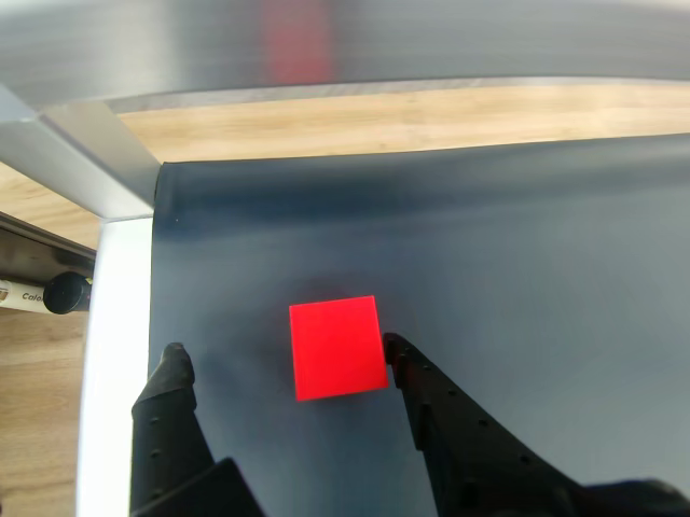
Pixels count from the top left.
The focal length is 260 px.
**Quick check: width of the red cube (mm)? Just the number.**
30

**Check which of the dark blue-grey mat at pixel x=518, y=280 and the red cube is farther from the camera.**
dark blue-grey mat

